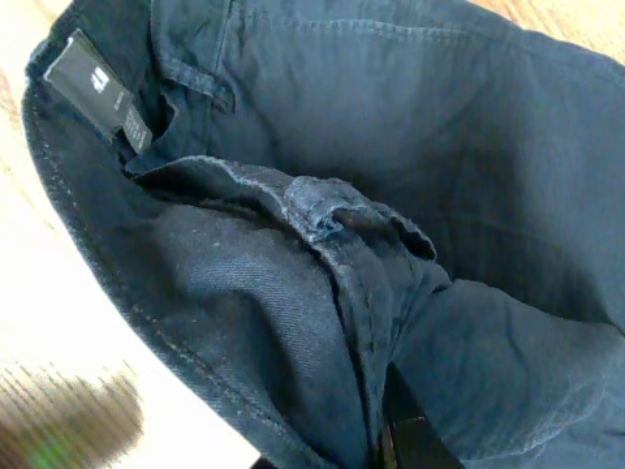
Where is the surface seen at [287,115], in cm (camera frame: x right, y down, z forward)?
(-1.6, -7.8, 27.9)

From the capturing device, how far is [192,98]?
0.27 metres

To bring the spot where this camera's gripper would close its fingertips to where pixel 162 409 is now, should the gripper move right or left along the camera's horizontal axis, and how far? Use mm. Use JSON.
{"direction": "left", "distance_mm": 99}

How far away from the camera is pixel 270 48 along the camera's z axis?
277 mm

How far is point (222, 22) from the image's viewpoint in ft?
0.90

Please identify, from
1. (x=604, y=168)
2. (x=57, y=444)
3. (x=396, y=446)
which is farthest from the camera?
(x=604, y=168)

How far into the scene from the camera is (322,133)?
28.0 centimetres

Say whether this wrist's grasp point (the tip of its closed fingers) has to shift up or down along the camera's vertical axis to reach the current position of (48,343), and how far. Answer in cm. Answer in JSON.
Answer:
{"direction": "down", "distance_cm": 3.0}

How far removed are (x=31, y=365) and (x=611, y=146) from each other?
0.41 m

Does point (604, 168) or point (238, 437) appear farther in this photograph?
point (604, 168)

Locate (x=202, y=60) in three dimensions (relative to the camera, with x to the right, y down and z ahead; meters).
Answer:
(-0.068, -0.108, 0.271)

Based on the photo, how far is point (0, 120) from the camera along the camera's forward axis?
26.7 cm

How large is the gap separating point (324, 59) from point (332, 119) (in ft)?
0.13

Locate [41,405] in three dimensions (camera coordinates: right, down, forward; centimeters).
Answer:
(-15.6, 9.9, 25.9)

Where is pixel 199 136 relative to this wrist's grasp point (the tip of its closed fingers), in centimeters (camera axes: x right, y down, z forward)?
(-7.8, -9.5, 17.6)

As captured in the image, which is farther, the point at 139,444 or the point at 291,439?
the point at 139,444

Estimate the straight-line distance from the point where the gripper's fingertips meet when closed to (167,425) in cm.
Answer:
21.1

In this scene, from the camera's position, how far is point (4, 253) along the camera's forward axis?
263 mm

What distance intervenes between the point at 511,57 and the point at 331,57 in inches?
4.95

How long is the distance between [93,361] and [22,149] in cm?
13.2

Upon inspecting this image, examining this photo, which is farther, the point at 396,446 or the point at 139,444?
the point at 139,444

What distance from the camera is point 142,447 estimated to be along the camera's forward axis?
26.2cm

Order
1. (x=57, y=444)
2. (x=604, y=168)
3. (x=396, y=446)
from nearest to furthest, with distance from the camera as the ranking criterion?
(x=396, y=446), (x=57, y=444), (x=604, y=168)

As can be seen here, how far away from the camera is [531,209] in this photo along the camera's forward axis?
27.8 cm

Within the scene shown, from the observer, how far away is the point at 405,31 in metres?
0.28

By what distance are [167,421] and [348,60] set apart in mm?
254

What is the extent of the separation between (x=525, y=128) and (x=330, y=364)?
0.847ft
